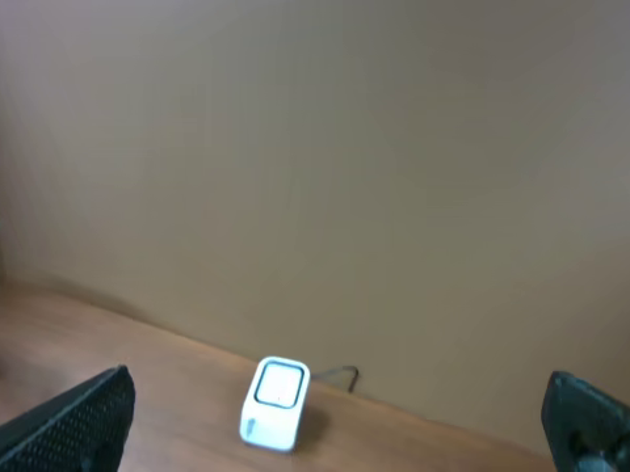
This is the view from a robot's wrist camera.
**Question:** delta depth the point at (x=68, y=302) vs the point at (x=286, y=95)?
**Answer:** 332 millimeters

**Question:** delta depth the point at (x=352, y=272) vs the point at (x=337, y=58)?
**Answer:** 105 millimeters

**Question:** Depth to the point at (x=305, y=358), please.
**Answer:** 834 millimeters

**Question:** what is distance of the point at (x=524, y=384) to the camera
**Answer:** 684 millimeters

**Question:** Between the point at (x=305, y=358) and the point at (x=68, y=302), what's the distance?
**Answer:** 582 millimeters

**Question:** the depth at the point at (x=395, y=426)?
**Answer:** 759 millimeters

